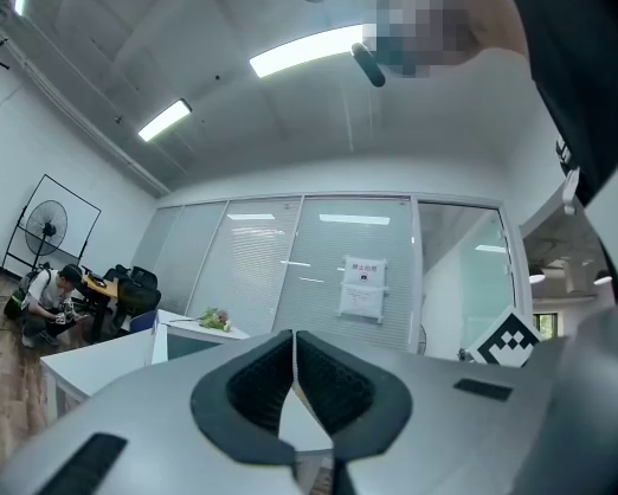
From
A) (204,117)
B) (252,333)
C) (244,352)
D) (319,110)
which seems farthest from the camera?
(204,117)

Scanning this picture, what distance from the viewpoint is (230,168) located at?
2.79 meters

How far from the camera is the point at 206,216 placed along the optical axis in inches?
98.26

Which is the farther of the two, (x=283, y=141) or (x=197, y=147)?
(x=197, y=147)

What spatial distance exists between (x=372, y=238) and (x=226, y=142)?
3.24m

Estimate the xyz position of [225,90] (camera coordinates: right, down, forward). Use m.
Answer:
(-1.238, -2.408, 1.993)

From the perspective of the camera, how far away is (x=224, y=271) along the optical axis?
1.99m

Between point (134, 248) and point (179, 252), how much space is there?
1852 millimetres

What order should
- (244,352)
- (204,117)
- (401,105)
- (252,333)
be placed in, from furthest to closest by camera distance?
(204,117) → (401,105) → (252,333) → (244,352)

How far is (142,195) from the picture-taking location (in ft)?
9.70

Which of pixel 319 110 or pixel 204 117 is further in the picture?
pixel 204 117

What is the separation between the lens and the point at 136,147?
7.725 feet

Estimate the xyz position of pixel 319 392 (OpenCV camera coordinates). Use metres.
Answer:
(0.007, 0.079, 0.083)

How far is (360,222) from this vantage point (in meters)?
1.72

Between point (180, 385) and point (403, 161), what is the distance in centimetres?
239.0

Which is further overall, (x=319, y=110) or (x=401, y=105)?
(x=319, y=110)

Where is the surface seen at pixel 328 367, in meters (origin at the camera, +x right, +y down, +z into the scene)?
(0.010, 0.057, 0.077)

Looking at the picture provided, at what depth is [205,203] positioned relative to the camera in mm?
2629

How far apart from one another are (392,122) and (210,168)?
10.812 feet

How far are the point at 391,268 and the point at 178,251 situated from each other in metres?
2.94

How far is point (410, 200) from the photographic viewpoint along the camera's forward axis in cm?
165.9

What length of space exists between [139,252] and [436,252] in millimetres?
5034

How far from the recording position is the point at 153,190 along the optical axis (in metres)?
3.19
